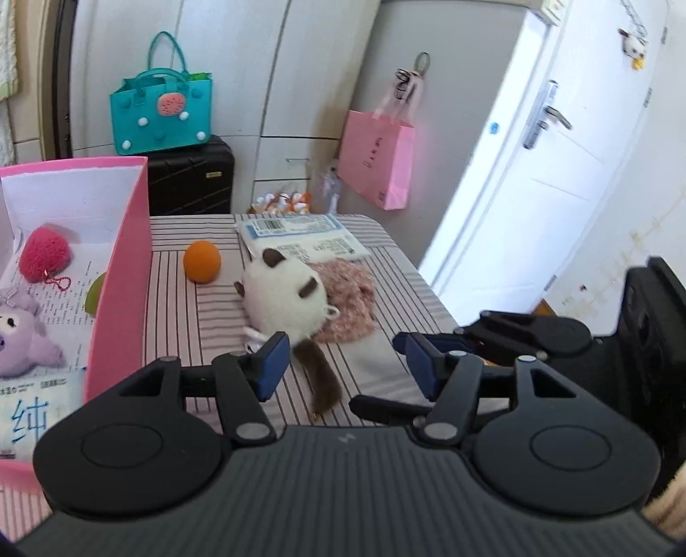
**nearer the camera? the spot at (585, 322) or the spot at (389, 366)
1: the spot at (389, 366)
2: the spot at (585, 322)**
1

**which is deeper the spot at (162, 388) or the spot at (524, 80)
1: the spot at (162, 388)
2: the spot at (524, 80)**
2

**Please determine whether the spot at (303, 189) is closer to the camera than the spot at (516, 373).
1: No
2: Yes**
1

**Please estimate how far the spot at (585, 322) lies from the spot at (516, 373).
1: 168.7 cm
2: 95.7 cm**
1

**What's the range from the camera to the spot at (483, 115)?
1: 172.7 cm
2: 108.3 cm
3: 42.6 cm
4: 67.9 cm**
4

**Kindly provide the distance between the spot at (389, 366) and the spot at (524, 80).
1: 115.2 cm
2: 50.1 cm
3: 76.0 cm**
3

